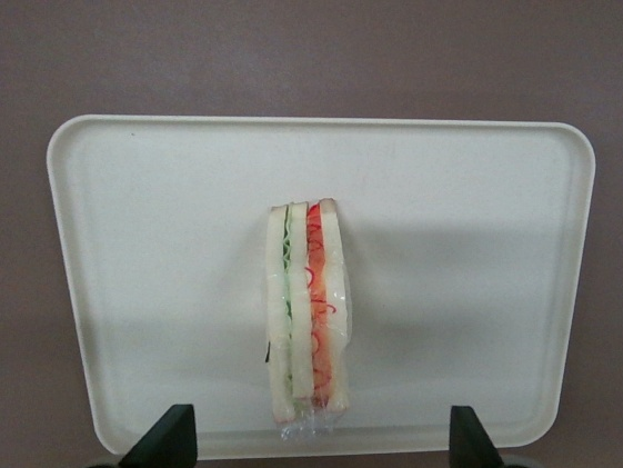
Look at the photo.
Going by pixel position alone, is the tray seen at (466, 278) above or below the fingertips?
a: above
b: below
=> a: above
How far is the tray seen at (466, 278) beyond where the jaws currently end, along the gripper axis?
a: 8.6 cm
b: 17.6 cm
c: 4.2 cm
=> b: 17.6 cm
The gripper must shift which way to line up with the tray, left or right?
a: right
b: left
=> a: right
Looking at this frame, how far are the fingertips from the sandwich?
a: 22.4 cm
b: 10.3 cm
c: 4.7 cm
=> b: 10.3 cm
